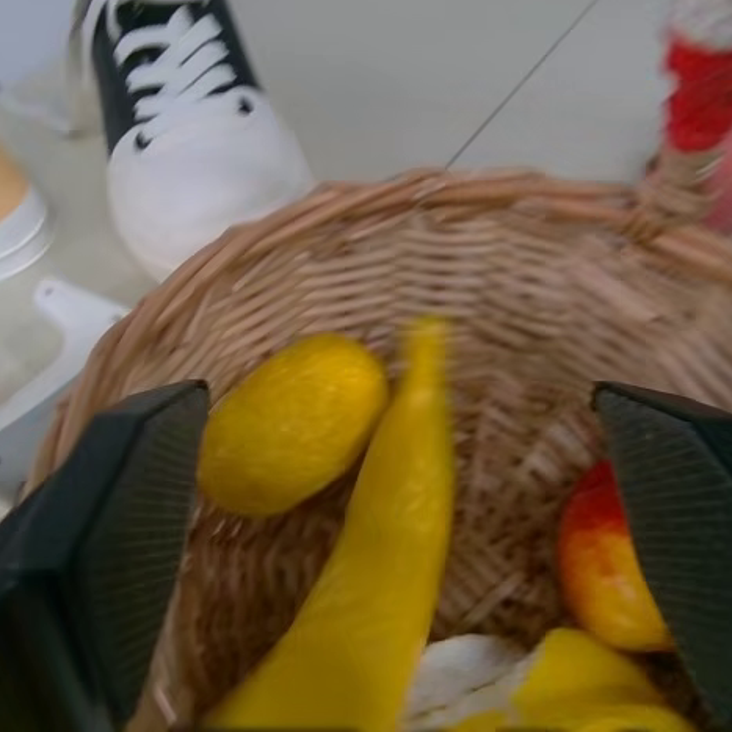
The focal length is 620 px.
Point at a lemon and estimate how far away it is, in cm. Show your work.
Location: (293, 425)
Opposite edges: (217, 503), (368, 351)
Apparent span = √((368 − 217)² + (503 − 351)²) = 214 px
Physical span ≈ 7.1 cm
Distance from the camera = focal length × physical span / apparent span = 620 × 7.1 / 214 = 20.6 cm
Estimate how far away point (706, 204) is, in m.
0.152
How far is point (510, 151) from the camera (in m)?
0.348
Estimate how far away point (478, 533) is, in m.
0.217
